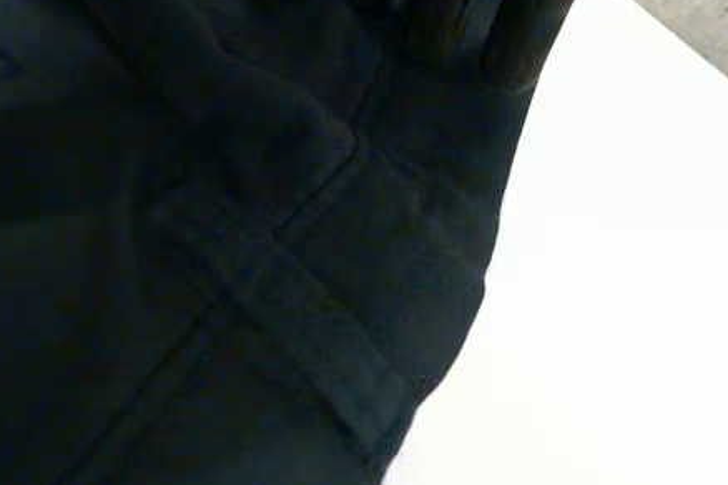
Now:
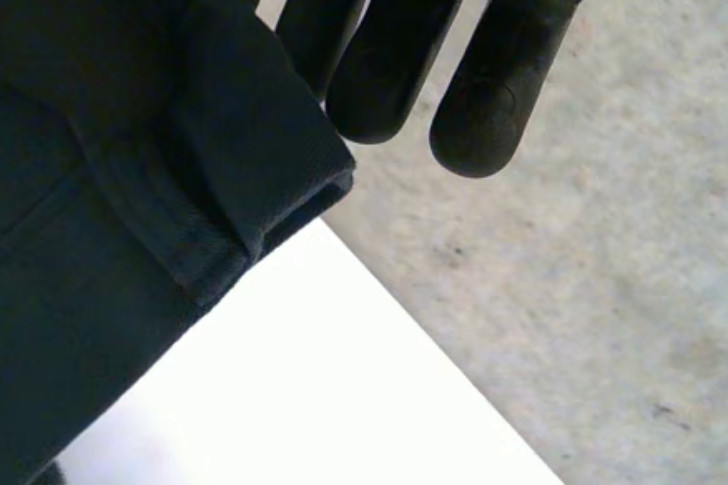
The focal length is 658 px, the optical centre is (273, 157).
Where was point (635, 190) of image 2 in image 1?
out of view
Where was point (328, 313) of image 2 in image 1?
out of view
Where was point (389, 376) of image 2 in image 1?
out of view
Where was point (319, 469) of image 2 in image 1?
out of view
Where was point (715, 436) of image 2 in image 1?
out of view
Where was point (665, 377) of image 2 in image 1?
out of view
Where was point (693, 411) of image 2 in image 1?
out of view
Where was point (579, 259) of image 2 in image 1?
out of view
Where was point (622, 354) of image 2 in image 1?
out of view
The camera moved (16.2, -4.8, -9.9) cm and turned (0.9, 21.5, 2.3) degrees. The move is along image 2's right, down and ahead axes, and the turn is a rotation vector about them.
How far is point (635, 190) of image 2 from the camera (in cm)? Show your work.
In image 1: out of view, so can't triangulate
Depth ~ 52.2 cm
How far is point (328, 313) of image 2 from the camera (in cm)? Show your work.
In image 1: out of view, so can't triangulate
Depth ~ 52.6 cm
